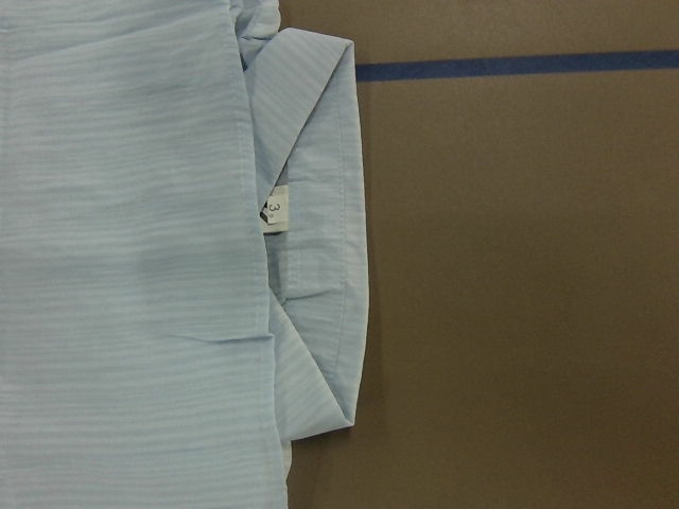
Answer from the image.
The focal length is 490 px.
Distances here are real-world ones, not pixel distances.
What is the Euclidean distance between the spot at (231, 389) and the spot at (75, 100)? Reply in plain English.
The distance separating the spot at (231, 389) and the spot at (75, 100) is roughly 18.6 centimetres.

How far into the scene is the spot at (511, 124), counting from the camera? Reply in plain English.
Along the camera's viewing axis, the spot at (511, 124) is 25.7 centimetres out.

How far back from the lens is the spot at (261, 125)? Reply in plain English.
The camera is separated from the spot at (261, 125) by 26.7 centimetres.

